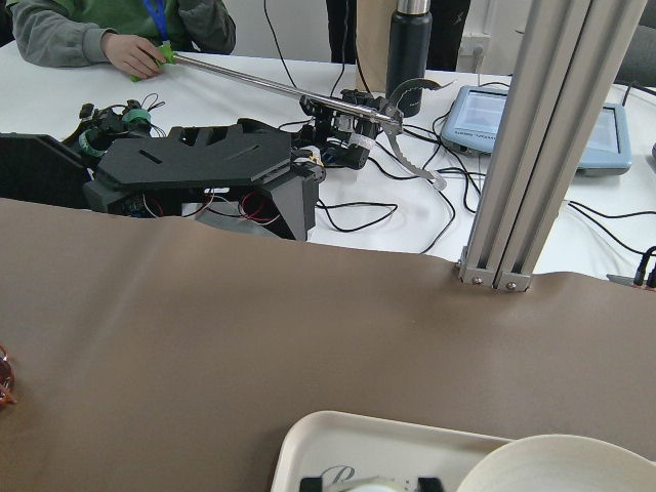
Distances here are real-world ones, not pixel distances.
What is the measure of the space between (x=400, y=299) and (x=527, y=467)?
7.10 inches

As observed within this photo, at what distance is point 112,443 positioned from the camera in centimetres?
36.9

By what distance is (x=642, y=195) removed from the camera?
73.2 centimetres

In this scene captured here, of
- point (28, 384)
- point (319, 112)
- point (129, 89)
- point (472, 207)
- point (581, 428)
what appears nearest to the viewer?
point (581, 428)

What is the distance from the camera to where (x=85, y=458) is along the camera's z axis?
14.20 inches

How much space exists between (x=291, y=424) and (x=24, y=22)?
1.223 meters

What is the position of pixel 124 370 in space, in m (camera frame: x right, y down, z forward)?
(-0.179, 0.110, 0.414)

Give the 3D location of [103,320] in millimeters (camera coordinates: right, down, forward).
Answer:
(-216, 73, 453)

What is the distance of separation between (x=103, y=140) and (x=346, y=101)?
379 mm

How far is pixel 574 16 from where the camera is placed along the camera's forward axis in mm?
293

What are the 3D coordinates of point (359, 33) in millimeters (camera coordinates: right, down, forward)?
(58, -408, 916)

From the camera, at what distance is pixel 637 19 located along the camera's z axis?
0.288 metres

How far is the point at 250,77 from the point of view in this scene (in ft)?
2.983

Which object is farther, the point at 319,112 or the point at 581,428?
the point at 319,112

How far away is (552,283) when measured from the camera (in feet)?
1.546

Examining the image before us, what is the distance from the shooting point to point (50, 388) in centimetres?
40.2

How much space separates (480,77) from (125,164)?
2.538 ft

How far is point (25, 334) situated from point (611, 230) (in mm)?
736

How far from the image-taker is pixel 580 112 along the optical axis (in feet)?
1.107

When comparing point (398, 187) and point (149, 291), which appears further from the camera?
point (398, 187)

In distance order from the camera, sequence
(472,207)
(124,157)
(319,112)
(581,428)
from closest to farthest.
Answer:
(581,428) → (124,157) → (472,207) → (319,112)

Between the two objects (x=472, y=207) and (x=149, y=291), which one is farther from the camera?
(x=472, y=207)

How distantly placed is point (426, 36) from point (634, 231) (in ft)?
1.510
